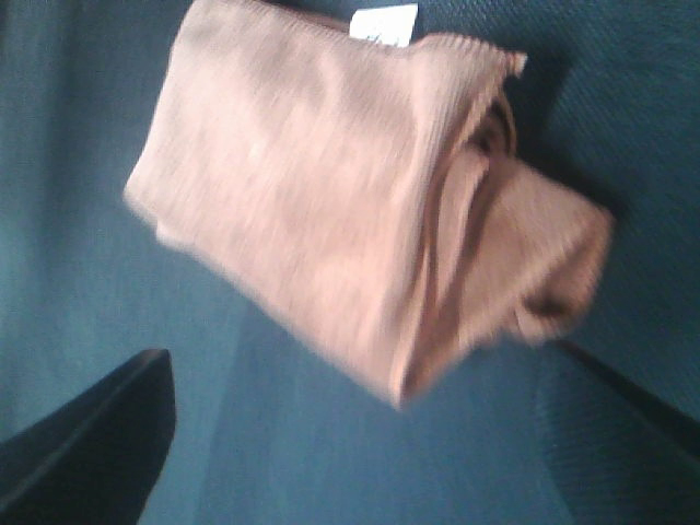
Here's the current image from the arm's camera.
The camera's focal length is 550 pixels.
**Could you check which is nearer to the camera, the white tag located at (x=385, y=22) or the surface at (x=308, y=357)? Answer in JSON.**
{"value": "white tag located at (x=385, y=22)"}

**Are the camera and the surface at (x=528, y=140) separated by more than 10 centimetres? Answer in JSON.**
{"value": true}

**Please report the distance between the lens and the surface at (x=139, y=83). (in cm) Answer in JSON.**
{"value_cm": 27.9}

